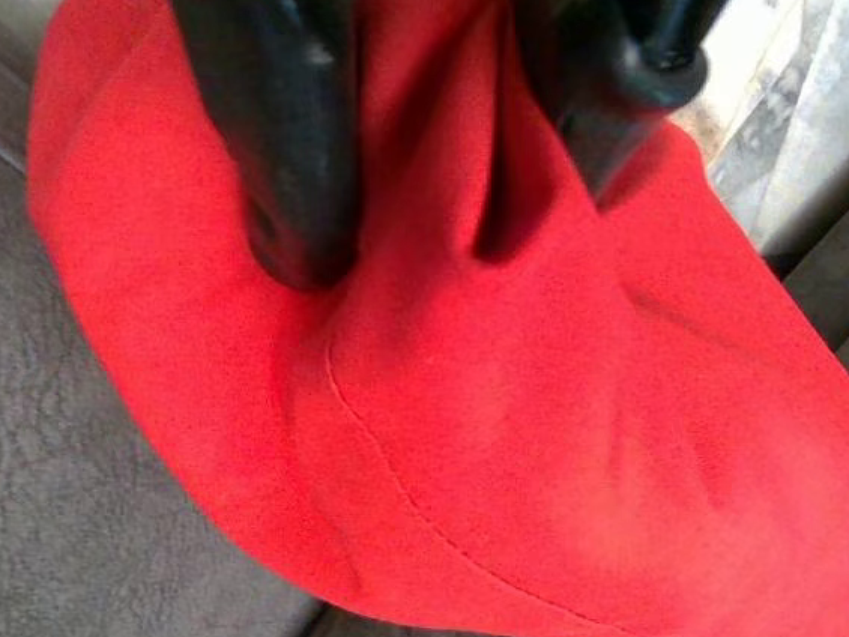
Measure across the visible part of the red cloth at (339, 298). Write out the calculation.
True span ≈ 14.4 cm
Opposite edges: (71, 298), (789, 298)
Apparent span = 789 − 71 = 718 px
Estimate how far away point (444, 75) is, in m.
0.07
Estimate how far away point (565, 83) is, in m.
0.06
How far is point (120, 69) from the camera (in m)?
0.09
